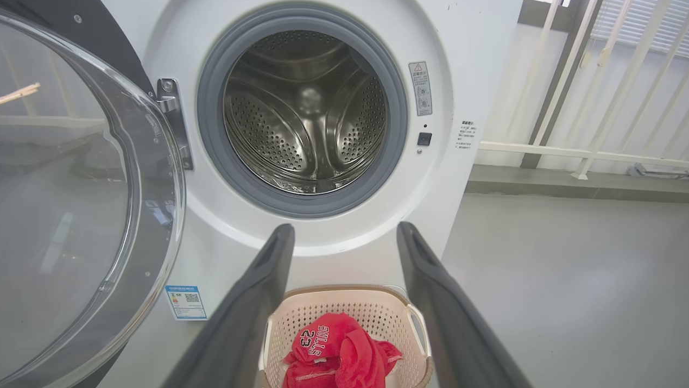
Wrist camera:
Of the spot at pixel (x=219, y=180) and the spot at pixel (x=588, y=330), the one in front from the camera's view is the spot at pixel (x=219, y=180).
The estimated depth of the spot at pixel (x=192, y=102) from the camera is 387 mm.
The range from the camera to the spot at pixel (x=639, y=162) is 1583 mm.
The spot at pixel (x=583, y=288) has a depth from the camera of 817 mm.
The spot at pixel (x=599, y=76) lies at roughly 1345 mm from the camera.
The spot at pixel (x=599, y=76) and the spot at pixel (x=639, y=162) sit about 691 mm from each other.
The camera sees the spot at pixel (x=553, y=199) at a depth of 1371 mm.
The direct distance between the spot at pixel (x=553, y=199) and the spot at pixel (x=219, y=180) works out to 1588 mm.
